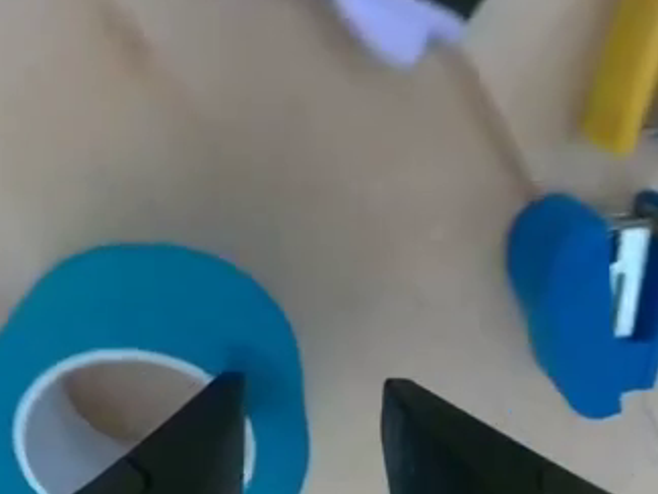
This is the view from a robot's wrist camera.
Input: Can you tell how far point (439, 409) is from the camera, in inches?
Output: 3.6in
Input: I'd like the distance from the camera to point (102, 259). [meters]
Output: 0.118m
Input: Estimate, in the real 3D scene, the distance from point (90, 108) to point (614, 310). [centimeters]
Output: 9.7cm
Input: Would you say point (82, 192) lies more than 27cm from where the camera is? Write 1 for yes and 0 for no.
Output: 0
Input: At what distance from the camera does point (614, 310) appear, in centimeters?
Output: 12.0cm
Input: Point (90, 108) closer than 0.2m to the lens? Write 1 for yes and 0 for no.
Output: 1
